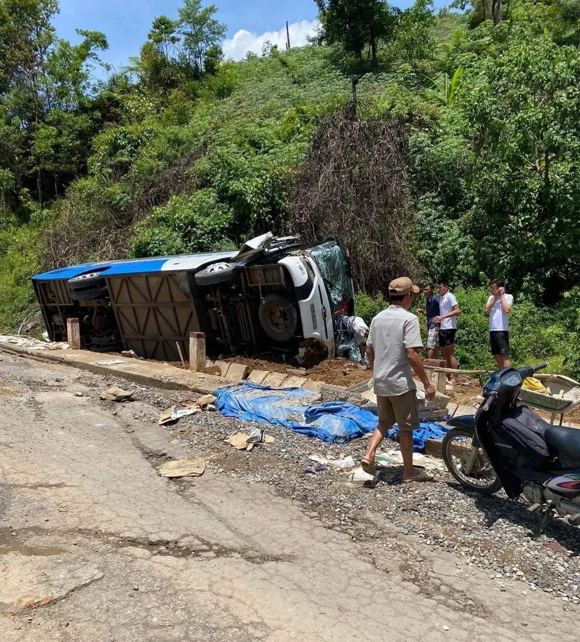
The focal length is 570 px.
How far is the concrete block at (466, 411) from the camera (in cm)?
694.5
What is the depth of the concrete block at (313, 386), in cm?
895.3
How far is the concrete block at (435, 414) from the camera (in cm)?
640.6
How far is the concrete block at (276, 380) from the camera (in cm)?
962.5
